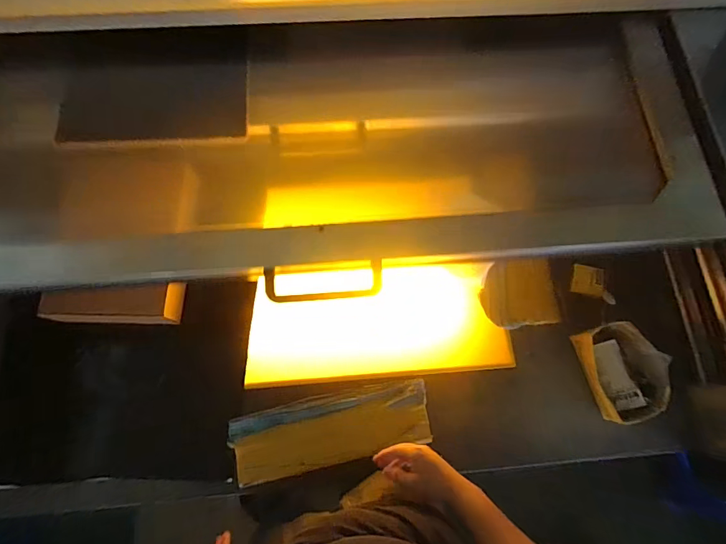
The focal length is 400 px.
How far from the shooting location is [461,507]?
580 millimetres

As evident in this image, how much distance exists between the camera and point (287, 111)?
1.034 meters

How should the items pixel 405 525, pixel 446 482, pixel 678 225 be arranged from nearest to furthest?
pixel 405 525, pixel 446 482, pixel 678 225

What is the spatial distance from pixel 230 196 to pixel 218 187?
0.040 metres

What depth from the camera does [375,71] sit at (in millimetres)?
1011

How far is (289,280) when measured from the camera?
0.678m

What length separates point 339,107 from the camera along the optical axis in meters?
1.053

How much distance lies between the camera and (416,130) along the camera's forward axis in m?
1.047

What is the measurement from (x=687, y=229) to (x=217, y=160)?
1.054m

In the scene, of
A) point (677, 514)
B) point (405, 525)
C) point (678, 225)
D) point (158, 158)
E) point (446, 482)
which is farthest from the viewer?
point (677, 514)

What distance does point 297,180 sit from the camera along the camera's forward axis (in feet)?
3.533

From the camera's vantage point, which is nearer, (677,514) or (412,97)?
(412,97)

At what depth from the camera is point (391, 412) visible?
0.856 m

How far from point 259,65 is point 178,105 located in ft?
0.722

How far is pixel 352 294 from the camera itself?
0.674m

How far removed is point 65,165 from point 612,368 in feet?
4.033

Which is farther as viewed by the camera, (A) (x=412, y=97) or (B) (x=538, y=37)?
(A) (x=412, y=97)

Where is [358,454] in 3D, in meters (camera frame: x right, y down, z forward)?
(-0.009, 0.385, 0.842)

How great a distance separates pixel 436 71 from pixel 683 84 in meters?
0.509

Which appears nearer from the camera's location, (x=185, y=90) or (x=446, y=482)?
(x=446, y=482)

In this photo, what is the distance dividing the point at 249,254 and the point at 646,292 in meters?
0.995

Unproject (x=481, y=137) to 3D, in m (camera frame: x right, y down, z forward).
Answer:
(0.304, -0.345, 1.018)

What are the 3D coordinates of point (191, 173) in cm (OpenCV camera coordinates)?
(-41.9, -24.1, 97.1)
